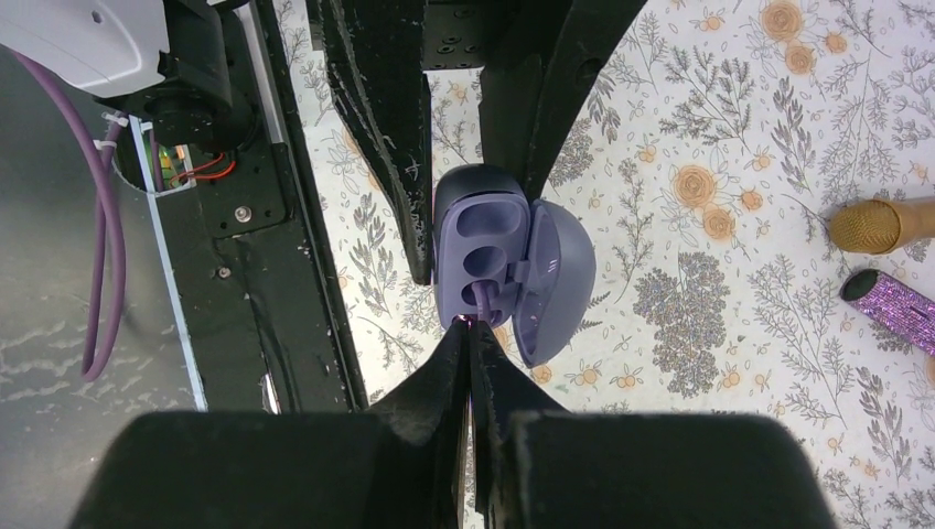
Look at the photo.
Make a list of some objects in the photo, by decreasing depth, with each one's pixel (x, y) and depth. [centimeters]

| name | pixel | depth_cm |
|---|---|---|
| purple glitter tube | [883, 299] | 40.2 |
| gold microphone | [872, 226] | 39.5 |

